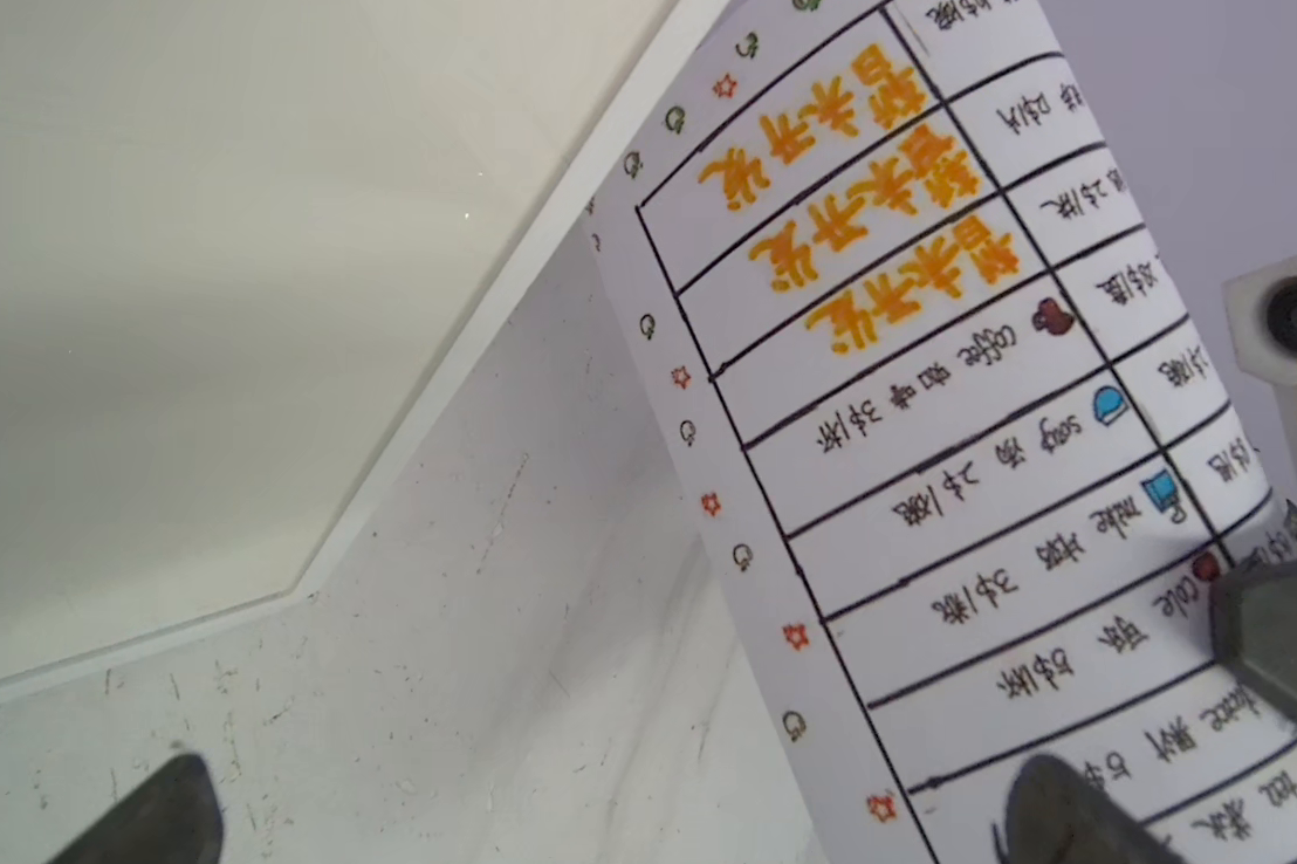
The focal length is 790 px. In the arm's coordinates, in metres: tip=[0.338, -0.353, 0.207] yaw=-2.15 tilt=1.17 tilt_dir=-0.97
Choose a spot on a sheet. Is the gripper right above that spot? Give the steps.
Sheet: at (920, 391)
Spot straight below the gripper: (176, 838)
Error right in the picture ≈ 0.082 m
Error up in the picture ≈ 0.079 m
Picture right, in the arm's axes = (cos(yaw), sin(yaw)) = (cos(-2.15), sin(-2.15)) = (-0.547, -0.837)
Picture up, in the arm's axes = (-sin(yaw), cos(yaw)) = (0.837, -0.547)
Move = error right × picture right + error up × picture up = 0.082 × (-0.547, -0.837) + 0.079 × (0.837, -0.547) = (0.021, -0.112) m
New position = tip + move = (0.338, -0.353) + (0.021, -0.112) = (0.359, -0.465) m
Length of the move = √(0.021² + (-0.112)²) = 0.114 m
Lined up (within 0.02 m)? 0.114 ≥ 0.02, so no
